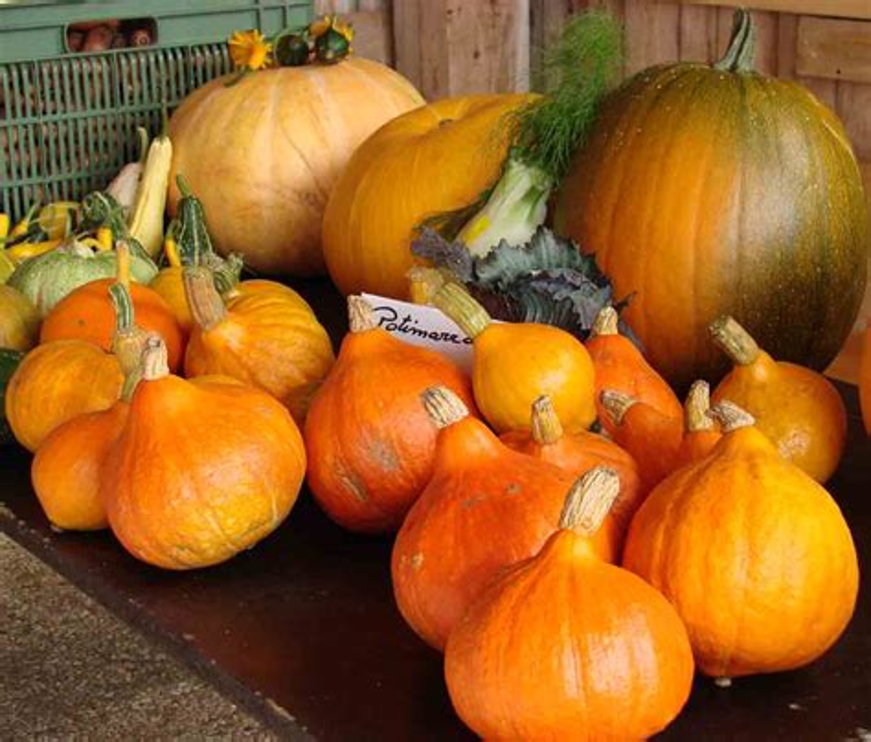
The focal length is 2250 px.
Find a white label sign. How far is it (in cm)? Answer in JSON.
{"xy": [423, 327], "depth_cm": 196.3}
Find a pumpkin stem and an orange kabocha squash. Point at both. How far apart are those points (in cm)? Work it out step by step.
Pumpkin stem: at (590, 500), depth ≈ 146.2 cm
Orange kabocha squash: at (748, 557), depth ≈ 151.1 cm
Offset in the image plane ≈ 11.7 cm
Depth offset = 151.1 - 146.2 = 4.9 cm
Total distance = √(offset in the image plane² + depth offset²) = √(11.7² + 4.9²) = 12.7 cm
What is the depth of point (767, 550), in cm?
151.0
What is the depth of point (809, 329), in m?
2.125
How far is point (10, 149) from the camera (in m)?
2.778
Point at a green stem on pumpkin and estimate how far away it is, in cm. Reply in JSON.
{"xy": [739, 44], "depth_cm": 210.7}
